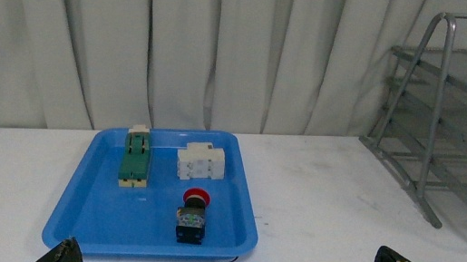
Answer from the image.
How far are the tips of the gripper jaws from the button at (192,214)?
36.6 cm.
